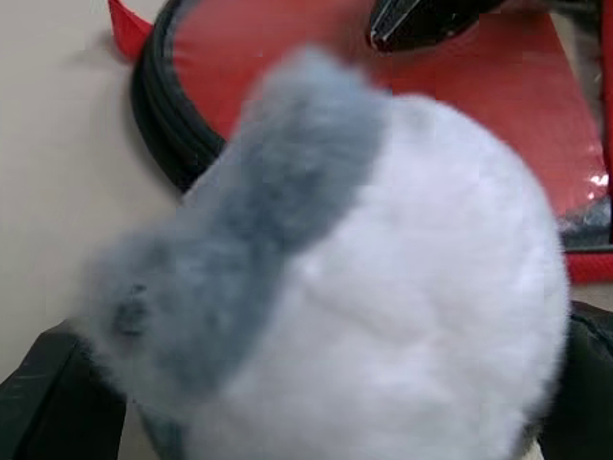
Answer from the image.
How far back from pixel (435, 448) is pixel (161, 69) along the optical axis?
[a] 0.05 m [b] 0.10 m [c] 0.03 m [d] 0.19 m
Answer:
b
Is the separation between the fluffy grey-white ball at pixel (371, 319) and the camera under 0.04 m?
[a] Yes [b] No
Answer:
b
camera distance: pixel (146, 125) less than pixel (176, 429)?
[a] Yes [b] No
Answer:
b
